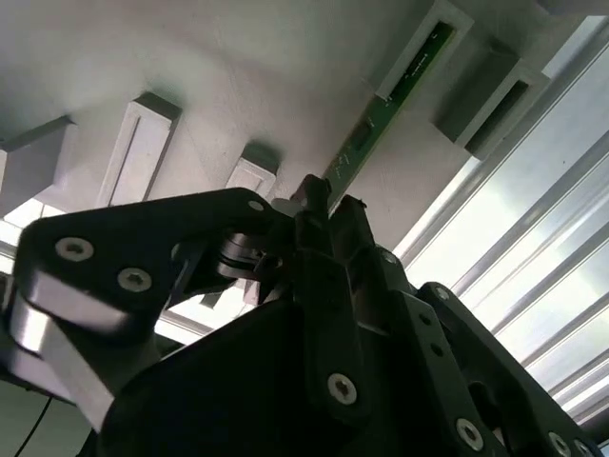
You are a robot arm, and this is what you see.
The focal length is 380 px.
Could you check which is nearer to the camera, point (x=448, y=61) or point (x=597, y=312)?
[A] point (x=448, y=61) [B] point (x=597, y=312)
A
How far away does point (x=44, y=340) sit from the point where this was shot?
[A] 1.2 inches [B] 1.8 inches [C] 2.7 inches
C
Identify whichever of point (x=85, y=349) and point (x=425, y=240) lies farther from the camera.
[A] point (x=85, y=349) [B] point (x=425, y=240)
B
What is the depth value of point (x=129, y=142)?
[A] 6.1 inches [B] 10.9 inches
A
What distance separates point (x=63, y=134) from the camera?
[A] 53.8 inches [B] 12.9 inches [C] 6.3 inches [D] 26.3 inches
C
Please compute the straight-line distance between point (x=425, y=240) and point (x=85, y=349).
[A] 53.2 inches [B] 13.4 inches [C] 6.7 inches [D] 26.7 inches
C
